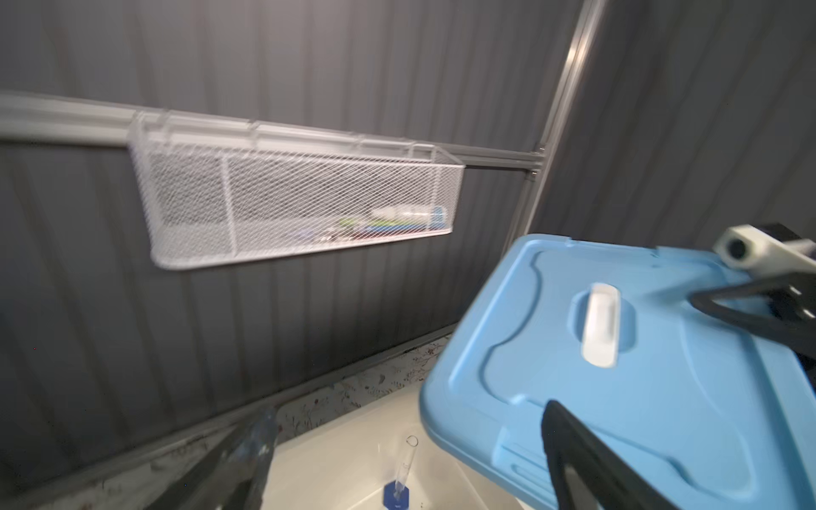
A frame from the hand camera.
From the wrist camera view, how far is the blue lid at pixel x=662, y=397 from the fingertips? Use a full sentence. Distance from the claw tips to the blue lid at pixel x=662, y=397 is estimated at 22.9 centimeters.
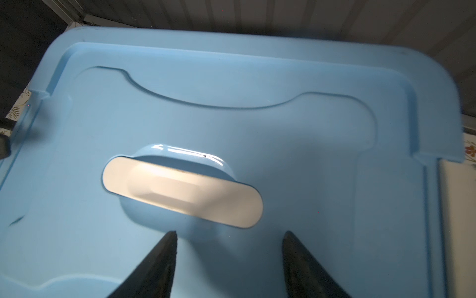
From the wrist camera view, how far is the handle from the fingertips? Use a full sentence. Distance from the claw tips to the handle is estimated at 4.1 centimeters.
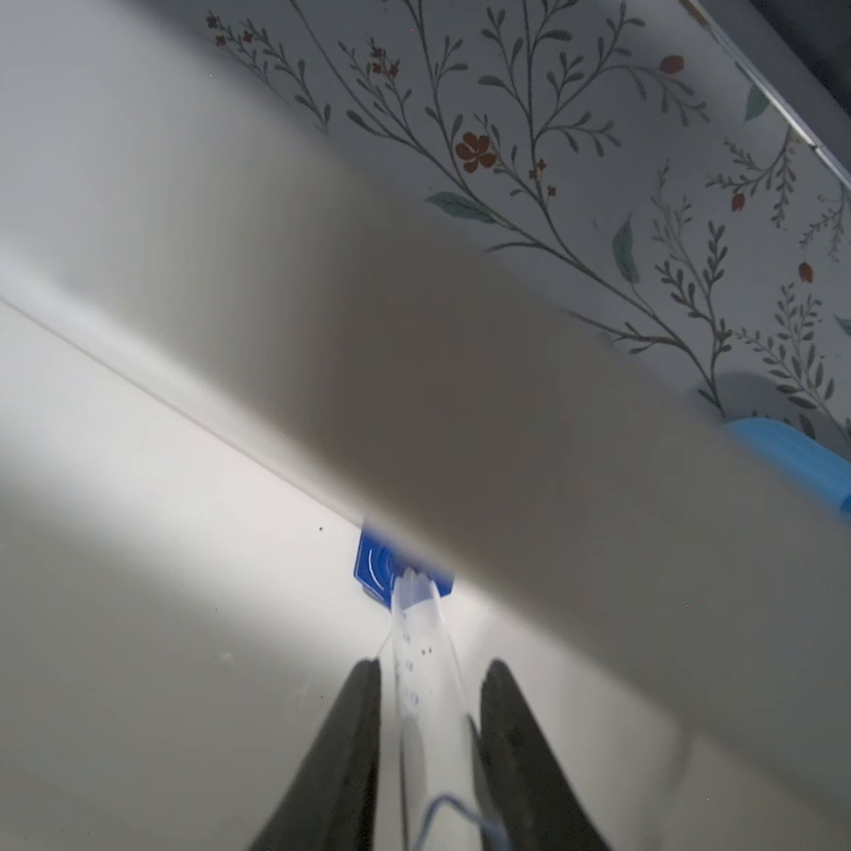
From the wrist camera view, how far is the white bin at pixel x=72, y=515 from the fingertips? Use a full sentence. Distance from the claw tips to the white bin at pixel x=72, y=515 is estimated at 15.6 centimeters.
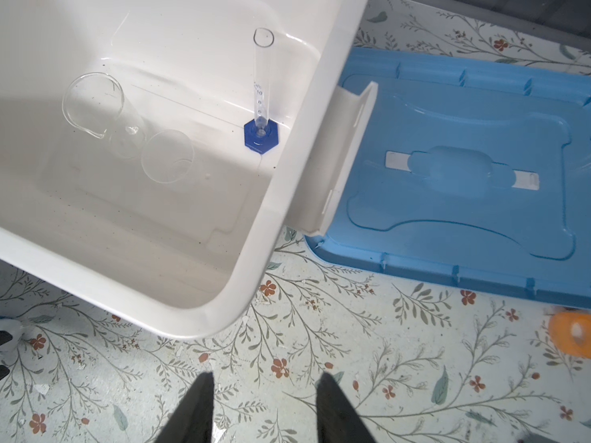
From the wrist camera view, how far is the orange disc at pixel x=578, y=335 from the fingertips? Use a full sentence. Distance from the claw tips to the orange disc at pixel x=578, y=335 is estimated at 34.6 centimeters.
